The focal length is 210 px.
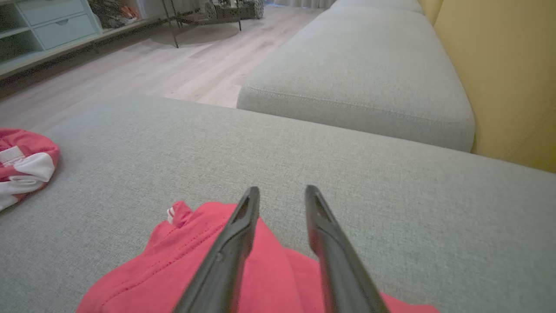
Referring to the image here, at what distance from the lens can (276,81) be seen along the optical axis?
543mm

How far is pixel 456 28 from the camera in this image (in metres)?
0.684

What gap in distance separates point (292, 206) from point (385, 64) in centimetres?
50.2

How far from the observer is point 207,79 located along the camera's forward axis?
136.3 centimetres

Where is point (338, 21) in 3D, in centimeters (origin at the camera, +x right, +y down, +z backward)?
(24.9, -55.8, -87.8)

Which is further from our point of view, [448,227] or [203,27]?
[203,27]

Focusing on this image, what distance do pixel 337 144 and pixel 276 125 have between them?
0.321 feet

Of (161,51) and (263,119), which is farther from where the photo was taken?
(161,51)

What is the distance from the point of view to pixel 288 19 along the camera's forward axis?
246.2 centimetres

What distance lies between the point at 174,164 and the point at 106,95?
1.379 meters

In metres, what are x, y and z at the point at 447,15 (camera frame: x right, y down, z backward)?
(0.651, -0.543, -0.799)

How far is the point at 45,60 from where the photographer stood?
60.81 inches

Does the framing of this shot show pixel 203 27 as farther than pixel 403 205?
Yes

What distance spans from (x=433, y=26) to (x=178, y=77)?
142.6cm

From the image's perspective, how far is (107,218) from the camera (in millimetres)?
223

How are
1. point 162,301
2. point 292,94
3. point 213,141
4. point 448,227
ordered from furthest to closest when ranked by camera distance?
point 292,94
point 213,141
point 448,227
point 162,301

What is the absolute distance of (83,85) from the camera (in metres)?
1.386

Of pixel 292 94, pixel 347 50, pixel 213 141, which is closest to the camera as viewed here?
pixel 213 141

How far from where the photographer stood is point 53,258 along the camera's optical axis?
194mm

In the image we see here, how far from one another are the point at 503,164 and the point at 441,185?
113mm

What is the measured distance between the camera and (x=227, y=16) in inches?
92.29

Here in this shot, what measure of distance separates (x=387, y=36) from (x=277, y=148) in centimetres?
67.4

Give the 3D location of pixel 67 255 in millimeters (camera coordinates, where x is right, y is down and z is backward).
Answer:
(-200, 94, -196)
